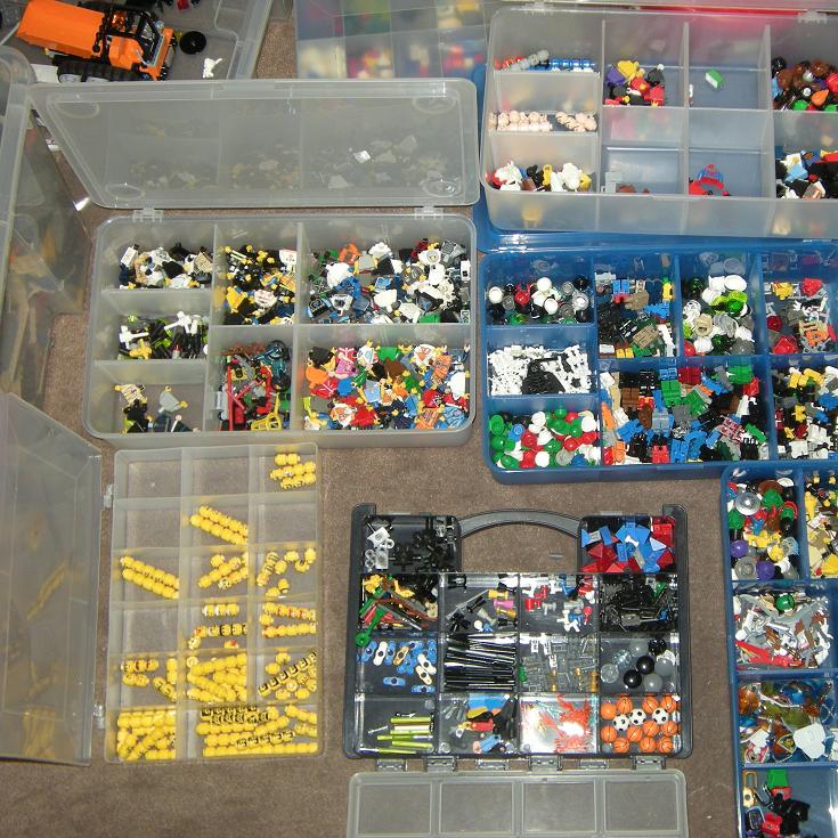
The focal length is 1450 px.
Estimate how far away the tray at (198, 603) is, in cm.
122.8
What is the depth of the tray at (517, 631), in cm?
122.5
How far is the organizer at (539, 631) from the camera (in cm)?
122.5
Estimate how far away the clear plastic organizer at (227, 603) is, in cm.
122.8
